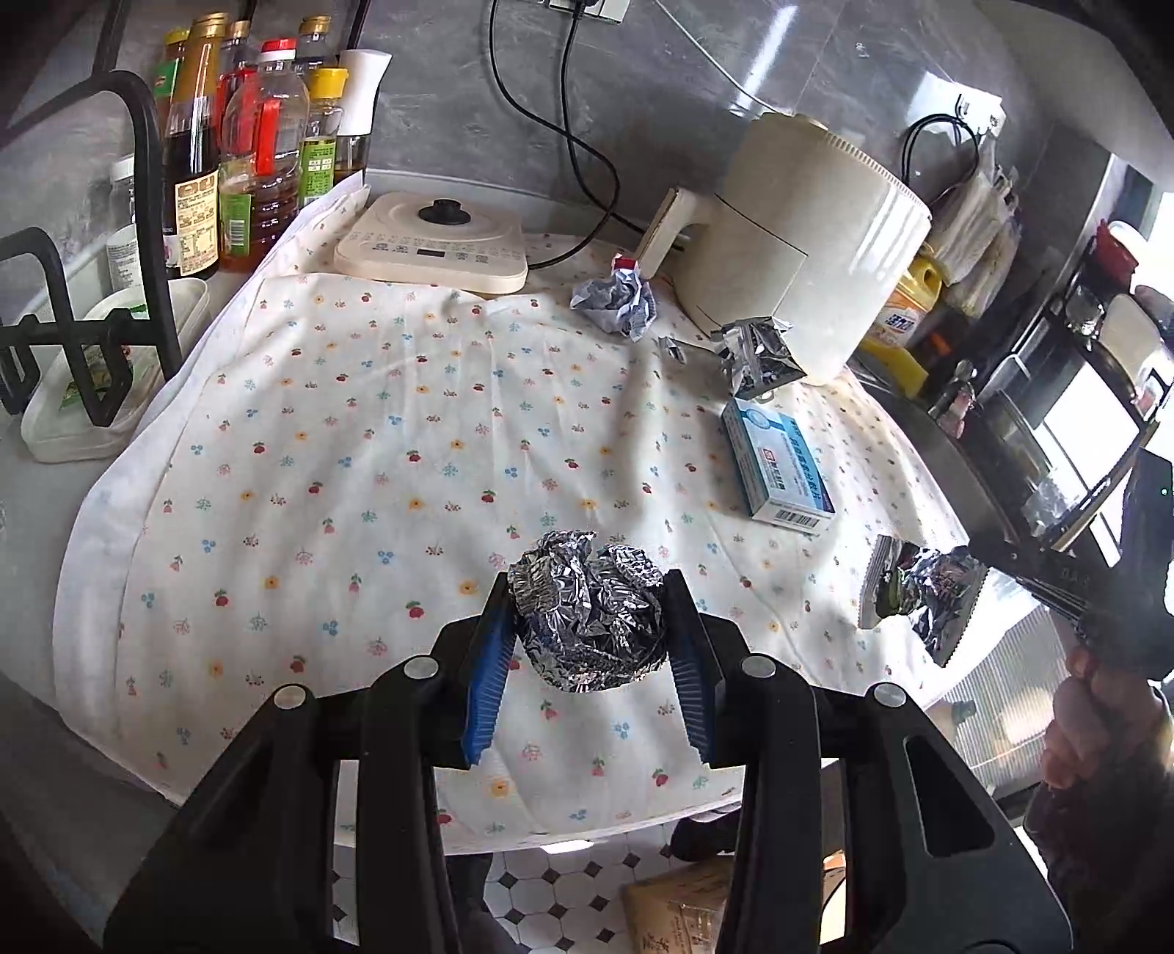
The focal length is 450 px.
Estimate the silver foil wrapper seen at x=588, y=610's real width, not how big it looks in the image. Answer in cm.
approximately 3 centimetres

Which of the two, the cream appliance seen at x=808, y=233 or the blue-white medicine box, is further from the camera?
the cream appliance

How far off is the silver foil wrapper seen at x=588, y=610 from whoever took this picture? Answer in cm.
approximately 9 centimetres

